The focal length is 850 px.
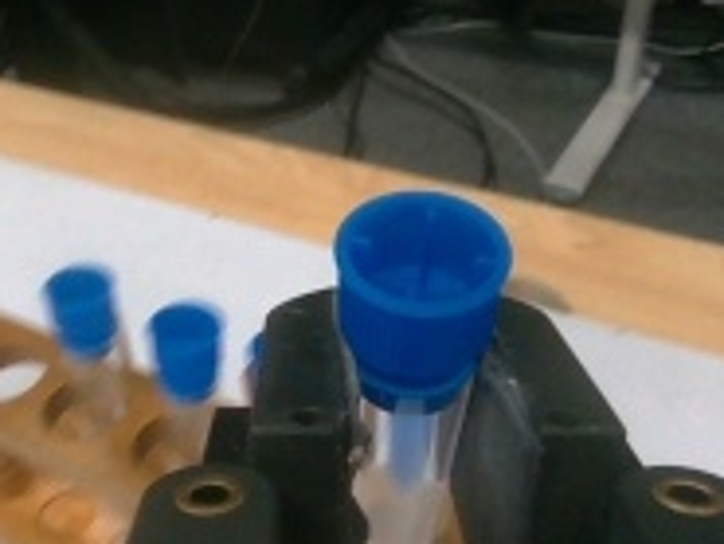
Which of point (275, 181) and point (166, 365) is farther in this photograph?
point (275, 181)

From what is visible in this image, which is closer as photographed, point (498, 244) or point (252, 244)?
point (498, 244)

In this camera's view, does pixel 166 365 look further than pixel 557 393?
Yes

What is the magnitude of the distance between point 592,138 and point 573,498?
1.585 meters

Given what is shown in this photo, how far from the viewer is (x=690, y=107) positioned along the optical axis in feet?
5.580

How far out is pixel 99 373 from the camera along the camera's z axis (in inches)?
8.09

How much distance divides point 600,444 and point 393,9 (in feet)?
6.688

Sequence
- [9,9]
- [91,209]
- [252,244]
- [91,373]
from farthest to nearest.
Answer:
[9,9] > [91,209] > [252,244] > [91,373]

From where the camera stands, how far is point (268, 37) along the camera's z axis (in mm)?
1625

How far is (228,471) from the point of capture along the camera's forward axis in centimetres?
7.2

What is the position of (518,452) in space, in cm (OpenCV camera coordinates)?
(1.4, 1.6, 7.7)

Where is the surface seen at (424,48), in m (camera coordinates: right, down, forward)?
(0.138, -0.502, 1.963)

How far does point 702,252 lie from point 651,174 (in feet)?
3.863

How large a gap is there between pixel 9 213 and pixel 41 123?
0.432 feet

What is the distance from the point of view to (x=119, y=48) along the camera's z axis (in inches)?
63.97

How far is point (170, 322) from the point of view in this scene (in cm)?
18.2

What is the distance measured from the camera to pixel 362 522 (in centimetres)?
9.3

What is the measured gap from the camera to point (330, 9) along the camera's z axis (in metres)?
1.753

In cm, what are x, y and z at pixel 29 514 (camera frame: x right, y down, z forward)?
(-11.2, 8.2, 27.5)

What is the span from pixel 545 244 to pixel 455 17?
69.36 inches

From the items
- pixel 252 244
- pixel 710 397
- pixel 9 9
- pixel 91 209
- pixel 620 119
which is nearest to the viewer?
pixel 710 397

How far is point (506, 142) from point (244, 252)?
1320 mm

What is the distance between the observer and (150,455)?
210 mm
